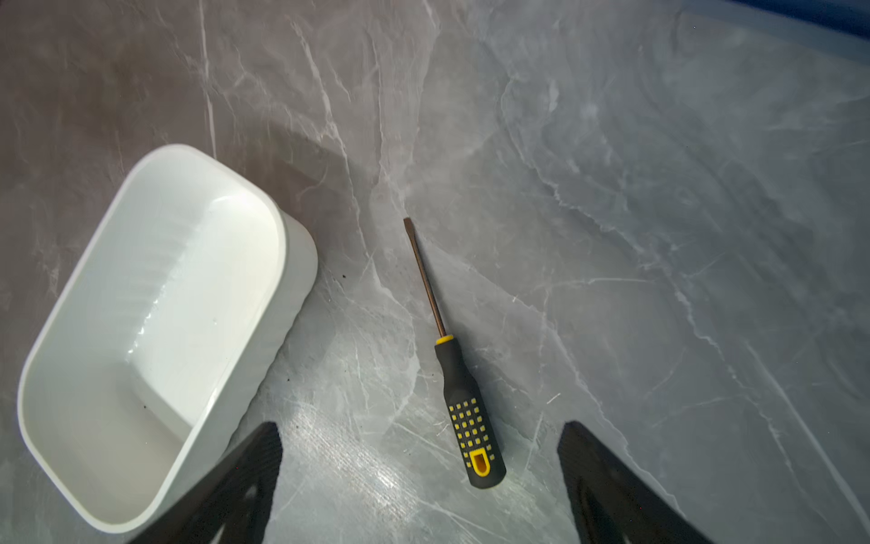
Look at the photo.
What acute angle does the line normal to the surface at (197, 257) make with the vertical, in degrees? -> 3
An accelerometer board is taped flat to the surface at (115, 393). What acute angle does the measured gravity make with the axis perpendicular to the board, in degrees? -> 63
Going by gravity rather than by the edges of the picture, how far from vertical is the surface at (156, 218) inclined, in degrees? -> 9
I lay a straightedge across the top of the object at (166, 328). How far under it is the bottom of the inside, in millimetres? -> 62
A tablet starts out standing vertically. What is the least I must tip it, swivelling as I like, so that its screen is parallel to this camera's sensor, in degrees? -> 78
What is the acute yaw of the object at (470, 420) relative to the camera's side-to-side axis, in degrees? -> 70
